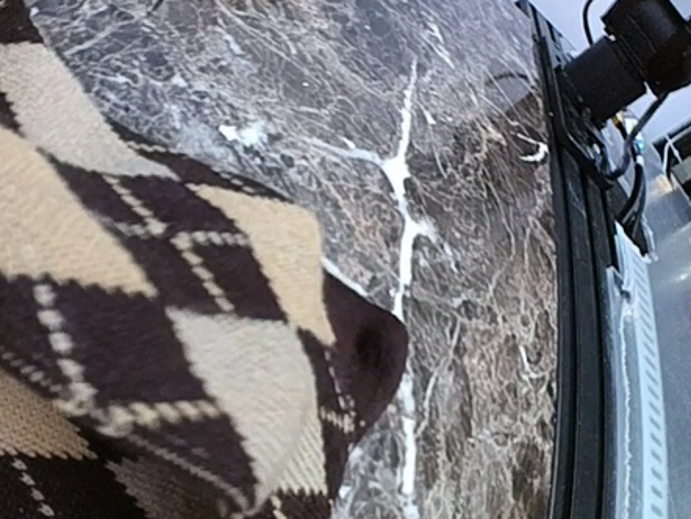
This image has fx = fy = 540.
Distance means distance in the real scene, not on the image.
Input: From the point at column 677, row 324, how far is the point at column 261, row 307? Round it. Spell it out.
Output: sixteen inches
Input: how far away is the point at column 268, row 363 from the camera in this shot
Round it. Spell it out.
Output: three inches
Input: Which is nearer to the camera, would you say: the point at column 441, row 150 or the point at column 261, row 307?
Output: the point at column 261, row 307
